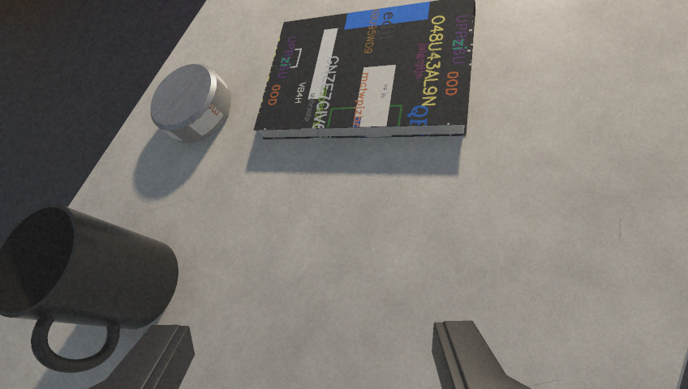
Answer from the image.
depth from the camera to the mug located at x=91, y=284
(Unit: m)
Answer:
approximately 0.297 m
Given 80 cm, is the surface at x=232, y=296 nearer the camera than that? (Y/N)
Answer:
Y
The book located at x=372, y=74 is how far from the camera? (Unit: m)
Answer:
approximately 0.367 m
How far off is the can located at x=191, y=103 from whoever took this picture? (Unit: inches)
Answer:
approximately 16.2 in
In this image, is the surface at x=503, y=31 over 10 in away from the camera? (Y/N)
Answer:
Y
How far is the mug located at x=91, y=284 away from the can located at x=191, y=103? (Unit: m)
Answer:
approximately 0.200 m
